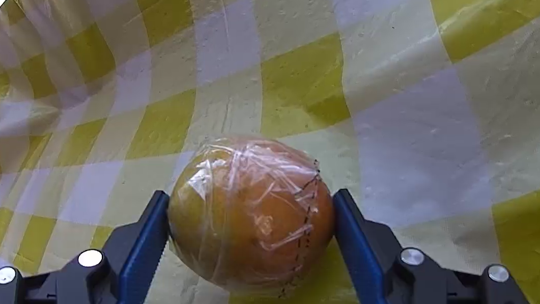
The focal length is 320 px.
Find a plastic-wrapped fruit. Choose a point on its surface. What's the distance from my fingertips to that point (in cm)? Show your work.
Where the fingertips would meet: pixel (255, 205), depth ≈ 12.9 cm
Plastic-wrapped fruit: pixel (249, 204), depth ≈ 9.6 cm
Ahead = object depth − fingertip depth = 9.6 − 12.9 = -3.3 cm
Right of the fingertips ≈ -0.2 cm
Down from the fingertips ≈ -1.0 cm
Distance = √(ahead² + right² + down²) = √((-3.3)² + (-0.2)² + (-1.0)²) = 3.5 cm
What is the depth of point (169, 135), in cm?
22.2
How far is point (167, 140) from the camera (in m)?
0.219
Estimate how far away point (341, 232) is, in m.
0.102
